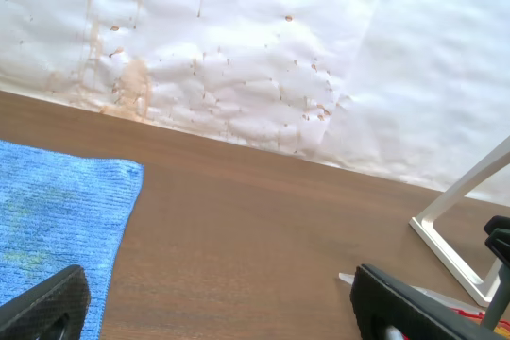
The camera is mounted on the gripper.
Prompt: Should the end effector go left or right so it's aligned with the cloth @ (2, 218)?
Response: Hmm, left.

Prompt: how far ahead of the gripper tips is the cloth @ (2, 218) along its axis
(in centimetres)
Response: Around 16.9 centimetres to go.

